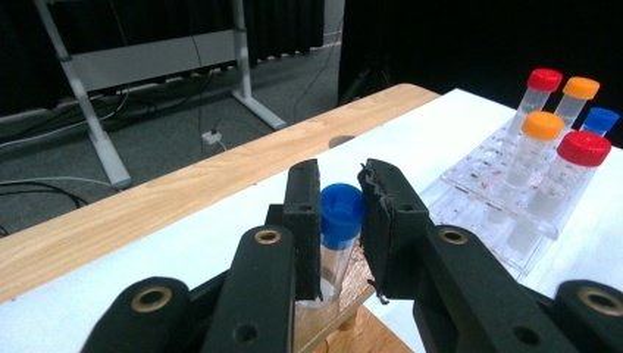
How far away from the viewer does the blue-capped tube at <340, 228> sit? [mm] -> 89
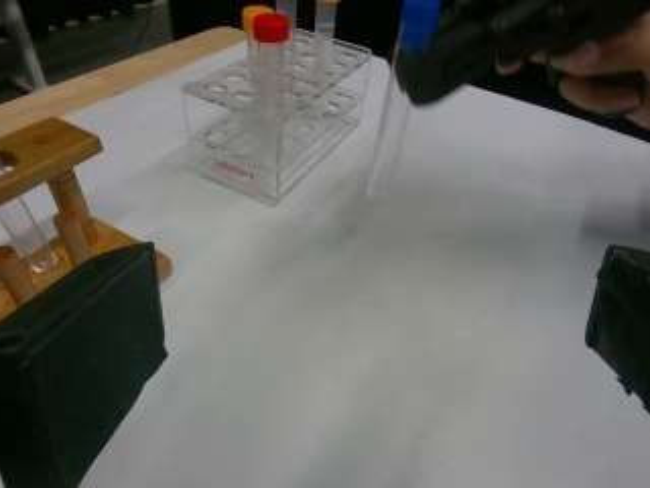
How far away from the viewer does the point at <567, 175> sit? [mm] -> 401
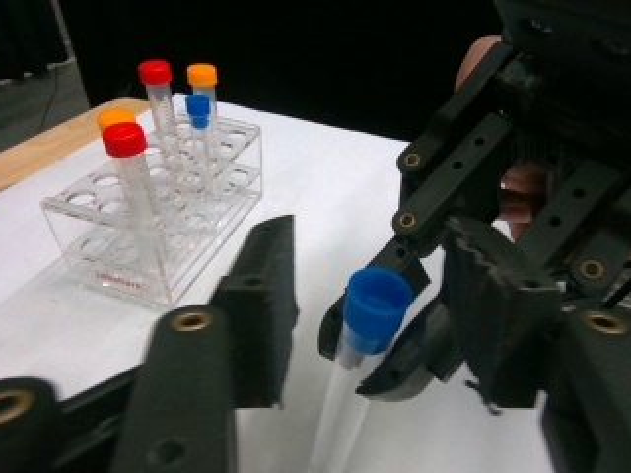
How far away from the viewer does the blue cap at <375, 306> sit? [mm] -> 113
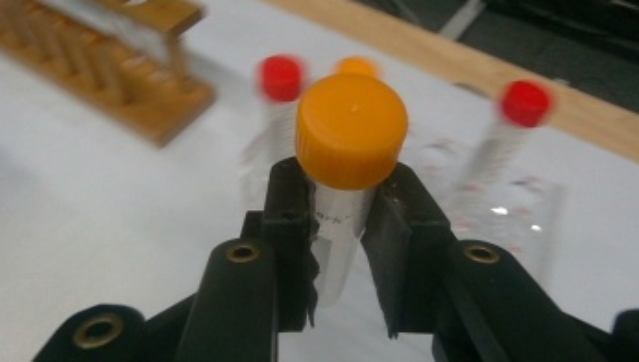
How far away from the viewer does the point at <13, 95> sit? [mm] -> 313
